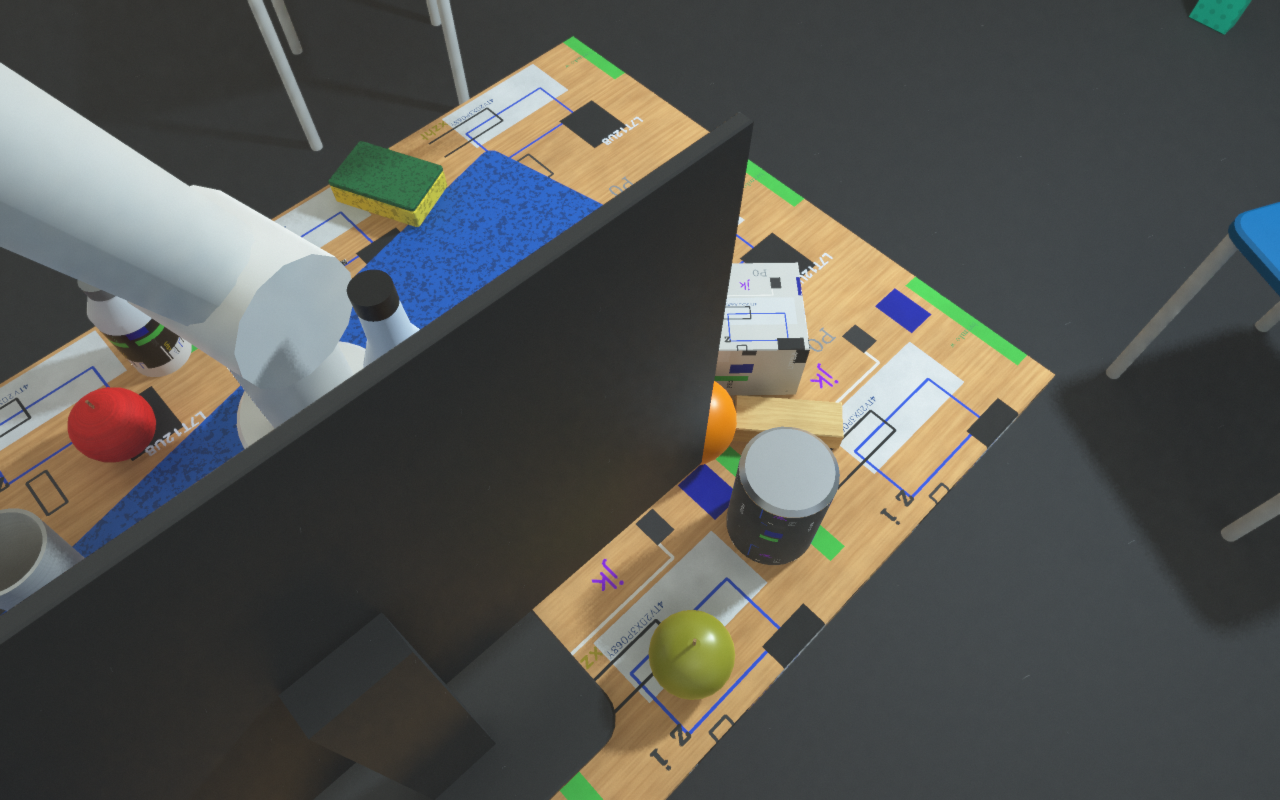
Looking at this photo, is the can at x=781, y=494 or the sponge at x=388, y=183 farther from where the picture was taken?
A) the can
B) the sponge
B)
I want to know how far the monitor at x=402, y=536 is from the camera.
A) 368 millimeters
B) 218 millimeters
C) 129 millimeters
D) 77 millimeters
A)
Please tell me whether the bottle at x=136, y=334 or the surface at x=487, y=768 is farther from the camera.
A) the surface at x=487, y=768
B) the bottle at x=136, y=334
B)
